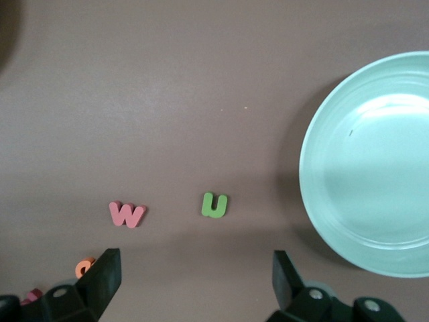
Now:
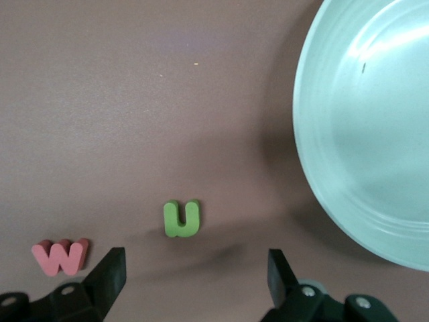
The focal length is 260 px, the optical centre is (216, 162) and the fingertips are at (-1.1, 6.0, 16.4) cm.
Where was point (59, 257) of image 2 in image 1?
[126, 214]
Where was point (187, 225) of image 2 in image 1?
[217, 210]
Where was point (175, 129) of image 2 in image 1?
[222, 145]
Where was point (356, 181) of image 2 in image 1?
[337, 209]
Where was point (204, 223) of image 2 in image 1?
[228, 211]
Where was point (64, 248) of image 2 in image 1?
[131, 208]
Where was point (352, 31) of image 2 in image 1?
[348, 109]
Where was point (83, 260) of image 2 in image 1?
[140, 220]
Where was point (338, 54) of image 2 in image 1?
[337, 120]
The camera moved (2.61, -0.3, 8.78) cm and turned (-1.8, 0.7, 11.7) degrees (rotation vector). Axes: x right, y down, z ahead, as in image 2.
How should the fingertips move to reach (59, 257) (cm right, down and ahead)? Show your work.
Match in image 1: (126, 214)
Lens distortion: small
With the camera's turn undone = (126, 214) rotated by (1.8, -0.7, -11.7) degrees = (135, 223)
Shift in x = 135 - 59 = 76 px
Pixels from centre = 135 - 216 = -81 px
Depth = (focal length * move right - pixels from centre * move ahead) / shift = (260 * 2.61 - (-81) * 8.78) / 76 = (678.6 - (-711.18)) / 76 = 1389.78 / 76 = 18.3 cm
Right of the camera = (x - centre x) * depth / focal length = (59 - 216) * 18.3 / 260 = -11.1 cm
Down from the camera = (y - centre y) * depth / focal length = (257 - 162) * 18.3 / 260 = 6.7 cm
From the fingertips = (right, down, depth) - fingertips = (-11.1, 6.7, 18.3) - (-1.1, 6.0, 16.4) = (-10.0, 0.7, 1.9) cm
Between the fingers? no
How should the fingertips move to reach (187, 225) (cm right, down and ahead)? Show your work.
Match in image 1: (217, 210)
Lens distortion: small
With the camera's turn undone = (217, 210) rotated by (1.8, -0.7, -11.7) degrees = (223, 201)
Shift in x = 223 - 187 = 36 px
Pixels from centre = 223 - 216 = 7 px
Depth = (focal length * move right - pixels from centre * move ahead) / shift = (260 * 2.61 - 7 * 8.78) / 36 = (678.6 - 61.46) / 36 = 617.14 / 36 = 17.1 cm
Right of the camera = (x - centre x) * depth / focal length = (187 - 216) * 17.1 / 260 = -1.9 cm
Down from the camera = (y - centre y) * depth / focal length = (225 - 162) * 17.1 / 260 = 4.1 cm
From the fingertips = (right, down, depth) - fingertips = (-1.9, 4.1, 17.1) - (-1.1, 6.0, 16.4) = (-0.8, -1.9, 0.7) cm
Between the fingers? maybe
